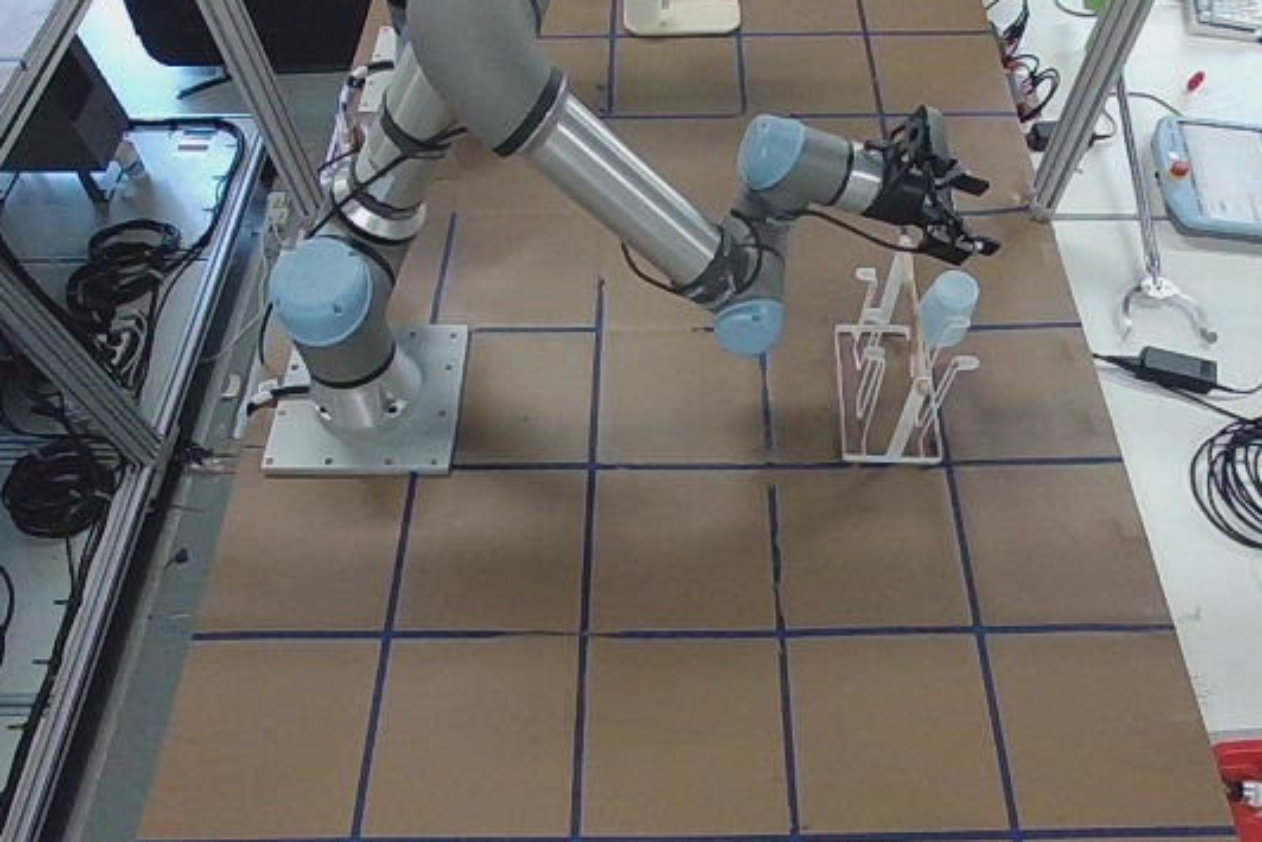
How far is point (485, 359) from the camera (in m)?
1.27
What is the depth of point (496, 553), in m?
1.12
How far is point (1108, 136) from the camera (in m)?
1.60
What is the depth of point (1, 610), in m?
1.78
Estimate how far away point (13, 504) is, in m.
1.88
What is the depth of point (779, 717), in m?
1.01
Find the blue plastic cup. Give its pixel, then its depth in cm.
(947, 307), 112.1 cm
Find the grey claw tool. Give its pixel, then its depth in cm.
(1151, 288), 140.7 cm
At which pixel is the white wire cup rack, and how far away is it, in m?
(886, 411), 1.205 m
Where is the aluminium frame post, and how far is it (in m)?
(1123, 34), 1.139 m
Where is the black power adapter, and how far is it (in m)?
(1156, 361), 1.335 m
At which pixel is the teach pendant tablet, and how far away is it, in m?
(1220, 181), 1.517 m
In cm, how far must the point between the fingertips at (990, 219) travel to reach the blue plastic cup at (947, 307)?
11.5
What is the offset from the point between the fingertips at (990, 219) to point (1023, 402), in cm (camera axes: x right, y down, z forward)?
10.5, 20.2, 16.3
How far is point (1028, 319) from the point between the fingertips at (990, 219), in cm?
28.6
